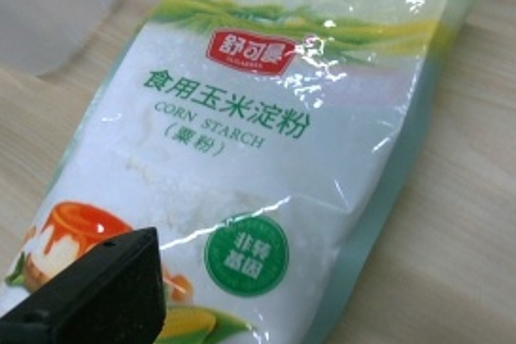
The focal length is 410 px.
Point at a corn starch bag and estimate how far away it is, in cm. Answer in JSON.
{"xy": [242, 199], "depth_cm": 13.3}
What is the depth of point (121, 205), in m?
0.14
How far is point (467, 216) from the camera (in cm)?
15.6
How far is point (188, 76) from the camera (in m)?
0.16
